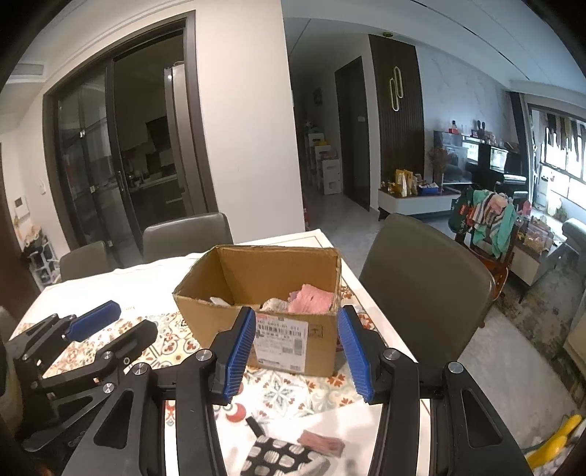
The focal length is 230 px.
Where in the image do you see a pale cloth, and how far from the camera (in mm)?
(275,304), 354 mm

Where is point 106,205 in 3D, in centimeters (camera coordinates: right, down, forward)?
(-168.6, -41.9, 144.4)

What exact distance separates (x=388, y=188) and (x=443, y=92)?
1.71 m

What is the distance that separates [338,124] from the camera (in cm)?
307.7

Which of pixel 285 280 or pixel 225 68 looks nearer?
pixel 285 280

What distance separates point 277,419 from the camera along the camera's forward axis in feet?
0.84

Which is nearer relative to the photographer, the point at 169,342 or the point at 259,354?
the point at 259,354

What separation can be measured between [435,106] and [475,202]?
205.5cm

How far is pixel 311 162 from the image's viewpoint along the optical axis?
3687 millimetres

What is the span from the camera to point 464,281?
0.32m

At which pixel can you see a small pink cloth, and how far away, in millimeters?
(322, 443), 196 millimeters

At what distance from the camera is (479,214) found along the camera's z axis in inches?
35.15

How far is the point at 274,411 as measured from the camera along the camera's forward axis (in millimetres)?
268

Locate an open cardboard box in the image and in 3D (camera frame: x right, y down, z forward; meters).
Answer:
(278,330), at (-0.021, 0.094, 0.262)

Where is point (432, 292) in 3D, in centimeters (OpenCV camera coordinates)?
(26.9, 7.9, 38.3)

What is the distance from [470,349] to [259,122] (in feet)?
6.19

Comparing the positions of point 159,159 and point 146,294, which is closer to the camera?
point 146,294

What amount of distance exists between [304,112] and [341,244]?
119.85 inches

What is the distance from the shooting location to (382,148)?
2205 mm

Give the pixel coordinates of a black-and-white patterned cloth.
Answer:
(278,458)

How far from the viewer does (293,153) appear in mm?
1392
